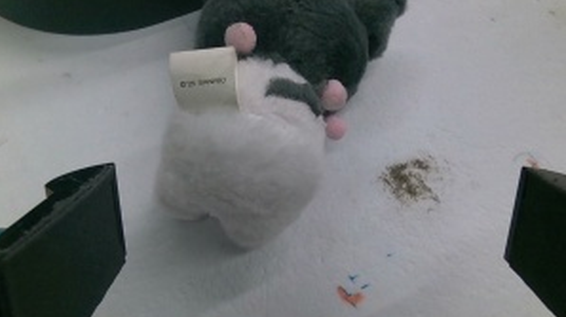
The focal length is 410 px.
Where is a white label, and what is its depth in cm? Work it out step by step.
Location: (202, 69)
Opposite edges: (172, 81), (236, 78)
Span in pixels = √((236 − 172)² + (81 − 78)²) = 64 px
Real span ≈ 1.7 cm
Distance = focal length × real span ÷ span in pixels = 410 × 1.7 ÷ 64 = 10.9 cm
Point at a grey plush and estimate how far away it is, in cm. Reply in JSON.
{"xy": [321, 29], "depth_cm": 13.5}
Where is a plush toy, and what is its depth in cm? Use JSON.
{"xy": [242, 166], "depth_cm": 10.6}
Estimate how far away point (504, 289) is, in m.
0.143
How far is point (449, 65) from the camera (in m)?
0.198
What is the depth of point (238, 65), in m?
0.119
